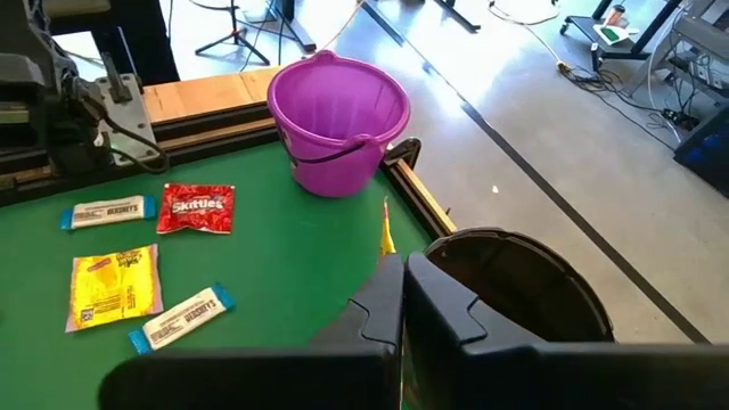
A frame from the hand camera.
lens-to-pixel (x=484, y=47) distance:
282 centimeters
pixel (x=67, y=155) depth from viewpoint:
42 centimeters
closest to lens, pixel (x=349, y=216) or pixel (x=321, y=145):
pixel (x=321, y=145)
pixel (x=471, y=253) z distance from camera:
37 centimeters
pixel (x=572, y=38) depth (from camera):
318 centimeters
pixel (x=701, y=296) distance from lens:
164 centimeters
